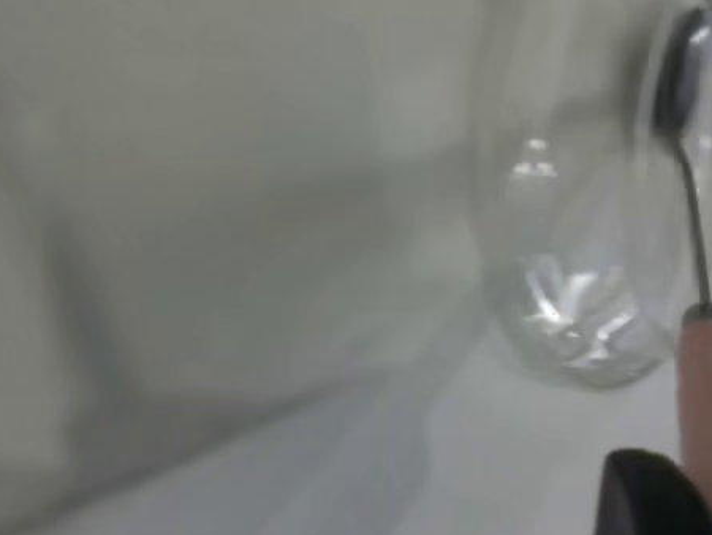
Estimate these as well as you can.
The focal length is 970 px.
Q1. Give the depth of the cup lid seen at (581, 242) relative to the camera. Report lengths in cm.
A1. That's 19.9 cm.

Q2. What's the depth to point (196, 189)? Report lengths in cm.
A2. 12.5 cm or so.

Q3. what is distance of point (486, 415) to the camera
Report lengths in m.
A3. 0.182 m or so.

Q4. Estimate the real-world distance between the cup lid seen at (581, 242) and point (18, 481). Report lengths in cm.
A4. It's about 12.6 cm.

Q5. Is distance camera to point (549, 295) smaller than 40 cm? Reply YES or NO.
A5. YES

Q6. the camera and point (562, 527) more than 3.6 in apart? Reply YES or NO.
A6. YES

